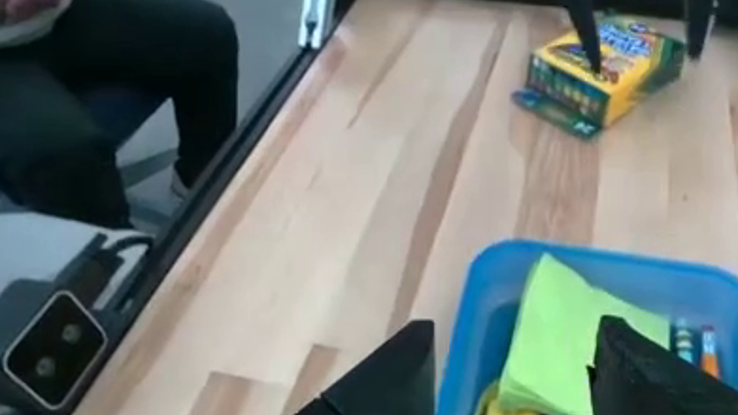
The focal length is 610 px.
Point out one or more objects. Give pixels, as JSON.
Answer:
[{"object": "yellow-green crayon box", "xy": [610, 72]}]

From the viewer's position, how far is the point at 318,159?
42.2 cm

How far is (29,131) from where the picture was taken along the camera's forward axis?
97.5 cm

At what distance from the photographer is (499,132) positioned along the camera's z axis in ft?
1.390

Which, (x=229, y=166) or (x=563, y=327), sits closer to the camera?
(x=563, y=327)

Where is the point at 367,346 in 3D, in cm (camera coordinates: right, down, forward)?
(0.0, 7.1, 31.3)

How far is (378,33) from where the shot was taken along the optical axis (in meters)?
0.533

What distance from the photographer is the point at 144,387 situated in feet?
1.024

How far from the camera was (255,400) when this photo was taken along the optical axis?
29.9 cm

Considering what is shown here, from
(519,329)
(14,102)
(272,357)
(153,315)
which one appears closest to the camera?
(519,329)

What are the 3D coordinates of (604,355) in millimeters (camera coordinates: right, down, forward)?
(36, 23, 89)

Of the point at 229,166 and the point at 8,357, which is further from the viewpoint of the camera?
the point at 229,166

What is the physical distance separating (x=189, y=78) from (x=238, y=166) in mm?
863

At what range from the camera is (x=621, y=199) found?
367mm

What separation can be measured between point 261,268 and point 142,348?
0.240ft

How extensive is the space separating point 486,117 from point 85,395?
0.298 m

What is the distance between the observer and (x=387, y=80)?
0.481 m

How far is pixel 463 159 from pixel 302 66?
17.0 centimetres
